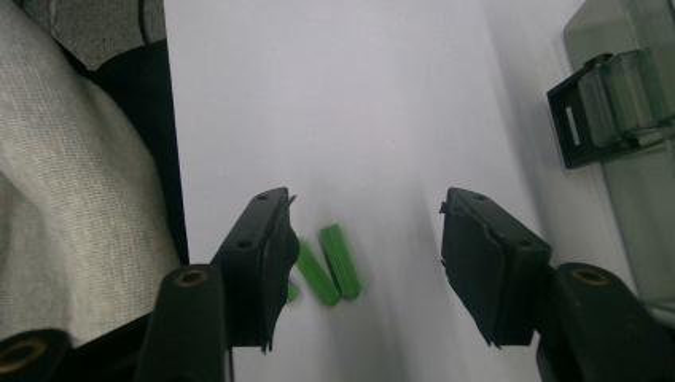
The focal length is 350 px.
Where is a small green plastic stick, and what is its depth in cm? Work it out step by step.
Position in the image: (338, 257)
Opposite edges: (328, 226), (352, 297)
Span in pixels = √((352 - 328)² + (297 - 226)²) = 75 px
Real span ≈ 2.5 cm
Depth = focal length · real span / span in pixels = 350 · 2.5 / 75 = 11.7 cm
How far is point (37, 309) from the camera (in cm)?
16.9
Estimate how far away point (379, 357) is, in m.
0.116
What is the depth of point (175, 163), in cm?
21.6
